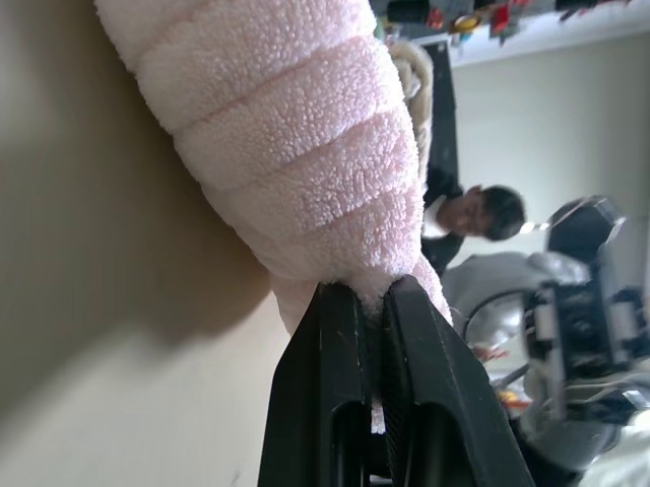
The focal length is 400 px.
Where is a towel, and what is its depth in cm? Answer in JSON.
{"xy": [276, 95], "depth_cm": 6.6}
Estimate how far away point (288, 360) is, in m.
0.069
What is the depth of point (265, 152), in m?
0.069
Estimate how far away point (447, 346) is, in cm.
6.9
